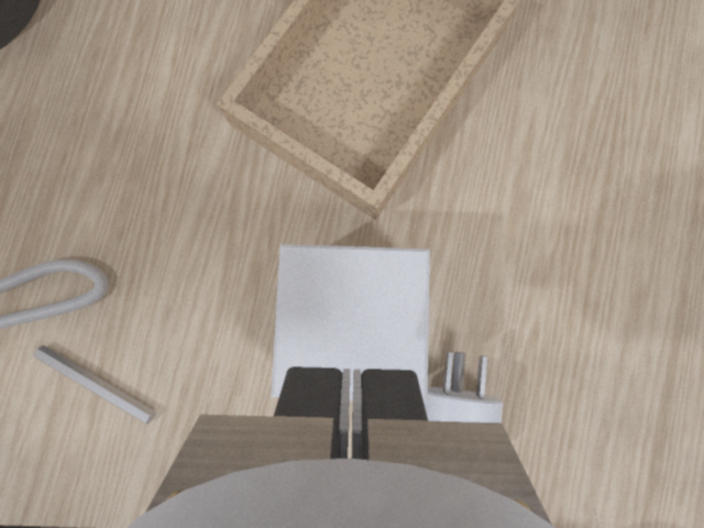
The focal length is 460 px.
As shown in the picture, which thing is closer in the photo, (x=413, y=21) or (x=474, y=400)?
(x=474, y=400)

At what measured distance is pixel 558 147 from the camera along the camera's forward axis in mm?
204

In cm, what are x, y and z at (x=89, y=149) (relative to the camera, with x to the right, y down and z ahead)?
(-11.9, -5.2, 21.0)

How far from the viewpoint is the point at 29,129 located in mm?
212

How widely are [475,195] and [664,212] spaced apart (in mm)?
81

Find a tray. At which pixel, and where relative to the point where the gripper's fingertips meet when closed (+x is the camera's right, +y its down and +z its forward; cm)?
(361,86), offset (0.4, -11.0, 10.5)

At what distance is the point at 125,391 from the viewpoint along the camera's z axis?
0.639ft

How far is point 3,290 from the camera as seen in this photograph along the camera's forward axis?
0.652 ft

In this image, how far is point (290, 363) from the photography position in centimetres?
14.6

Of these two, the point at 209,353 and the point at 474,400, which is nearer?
the point at 474,400

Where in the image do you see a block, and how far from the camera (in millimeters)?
(352, 310), 148 millimeters

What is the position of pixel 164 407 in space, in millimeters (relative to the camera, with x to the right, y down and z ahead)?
(-79, 60, 194)

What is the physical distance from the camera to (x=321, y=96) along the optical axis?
0.680 feet

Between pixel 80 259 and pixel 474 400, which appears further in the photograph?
pixel 80 259

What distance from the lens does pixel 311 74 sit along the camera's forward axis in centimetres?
20.9

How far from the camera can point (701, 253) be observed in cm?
19.7

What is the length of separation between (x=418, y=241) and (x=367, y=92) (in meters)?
0.071

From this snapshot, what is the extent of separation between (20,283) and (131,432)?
0.080 m

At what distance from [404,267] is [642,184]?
12.7cm
